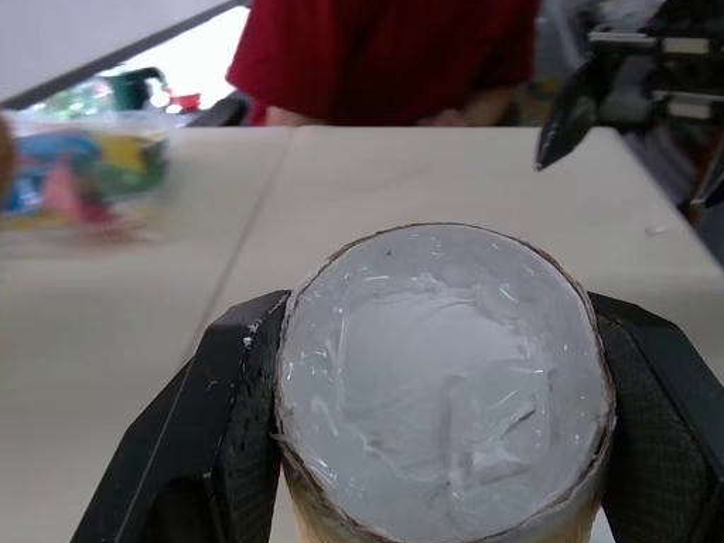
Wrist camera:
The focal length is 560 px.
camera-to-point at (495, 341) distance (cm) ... 8.1
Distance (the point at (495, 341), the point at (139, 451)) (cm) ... 4.9
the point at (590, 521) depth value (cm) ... 7.4
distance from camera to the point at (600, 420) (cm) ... 7.1
